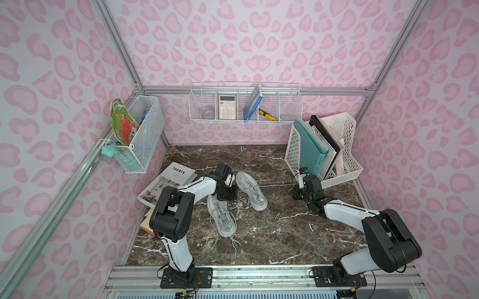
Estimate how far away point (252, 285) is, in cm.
73.7
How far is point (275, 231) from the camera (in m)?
0.871
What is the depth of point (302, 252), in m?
0.814
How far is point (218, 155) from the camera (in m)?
1.184
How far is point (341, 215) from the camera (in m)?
0.592
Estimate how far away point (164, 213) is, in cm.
50.8
